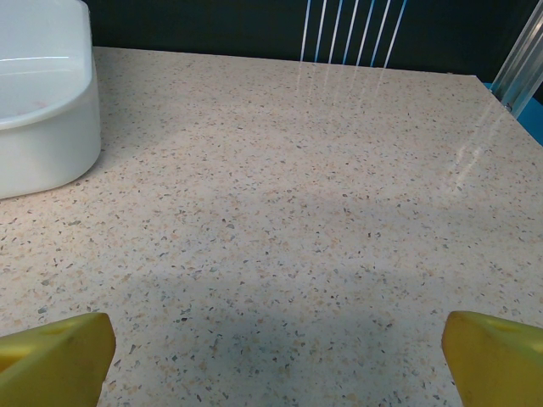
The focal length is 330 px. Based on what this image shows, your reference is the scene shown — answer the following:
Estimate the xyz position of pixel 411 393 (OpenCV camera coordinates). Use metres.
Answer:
(0.067, 0.090, 0.159)

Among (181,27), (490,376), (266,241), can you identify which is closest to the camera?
(490,376)

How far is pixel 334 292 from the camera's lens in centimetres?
19.4

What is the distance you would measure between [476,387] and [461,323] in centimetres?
1.5

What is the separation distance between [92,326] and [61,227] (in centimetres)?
15.5

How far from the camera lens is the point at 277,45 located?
16.33 inches

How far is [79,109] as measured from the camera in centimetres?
20.8

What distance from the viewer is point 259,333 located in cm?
17.4

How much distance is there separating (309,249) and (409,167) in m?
0.131

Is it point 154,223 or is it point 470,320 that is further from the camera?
point 154,223

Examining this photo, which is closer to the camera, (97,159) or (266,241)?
(266,241)

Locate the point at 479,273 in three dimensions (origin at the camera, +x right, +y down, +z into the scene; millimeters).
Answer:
(133, 43, 211)

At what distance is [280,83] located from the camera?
14.65 inches

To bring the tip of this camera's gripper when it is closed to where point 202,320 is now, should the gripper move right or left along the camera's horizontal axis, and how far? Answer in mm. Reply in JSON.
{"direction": "left", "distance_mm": 39}

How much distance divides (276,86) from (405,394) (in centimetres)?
31.3

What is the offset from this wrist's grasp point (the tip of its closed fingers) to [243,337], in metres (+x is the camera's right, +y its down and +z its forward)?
(-0.017, 0.033, 0.079)

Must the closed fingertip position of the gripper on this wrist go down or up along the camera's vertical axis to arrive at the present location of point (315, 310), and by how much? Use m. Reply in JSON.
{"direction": "down", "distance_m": 0.023}

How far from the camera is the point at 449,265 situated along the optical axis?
214 millimetres

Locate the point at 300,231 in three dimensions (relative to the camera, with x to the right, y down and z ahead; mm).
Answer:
(19, 17, 224)

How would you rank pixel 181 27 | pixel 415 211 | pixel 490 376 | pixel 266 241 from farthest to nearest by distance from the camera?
pixel 181 27
pixel 415 211
pixel 266 241
pixel 490 376

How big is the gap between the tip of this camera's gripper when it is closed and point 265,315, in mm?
92

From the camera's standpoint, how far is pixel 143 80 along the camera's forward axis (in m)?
0.355

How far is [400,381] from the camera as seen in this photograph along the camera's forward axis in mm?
162

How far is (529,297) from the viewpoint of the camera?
0.662ft

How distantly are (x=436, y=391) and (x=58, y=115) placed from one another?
0.254m

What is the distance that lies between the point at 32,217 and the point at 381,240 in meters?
0.232

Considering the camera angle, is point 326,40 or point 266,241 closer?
point 266,241
